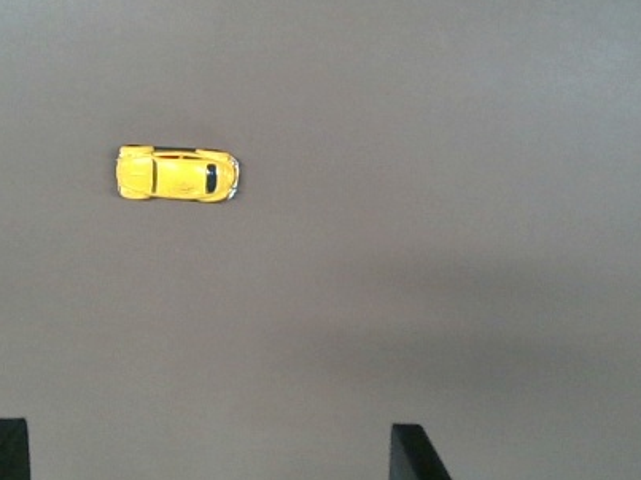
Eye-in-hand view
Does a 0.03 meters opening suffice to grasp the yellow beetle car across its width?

no

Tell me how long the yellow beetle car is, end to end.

Approximately 0.106 meters.

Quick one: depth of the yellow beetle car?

Estimated at 0.535 meters.

